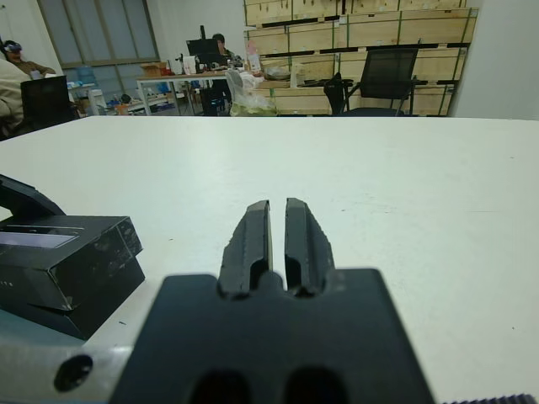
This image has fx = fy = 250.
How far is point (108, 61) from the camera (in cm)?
389.6
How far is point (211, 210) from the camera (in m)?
0.252
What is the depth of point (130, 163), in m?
0.389
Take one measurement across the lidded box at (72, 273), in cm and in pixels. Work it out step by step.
Physical span ≈ 7.1 cm
Edge pixels: (72, 215), (72, 336)
Apparent span = 336 - 215 = 121 px
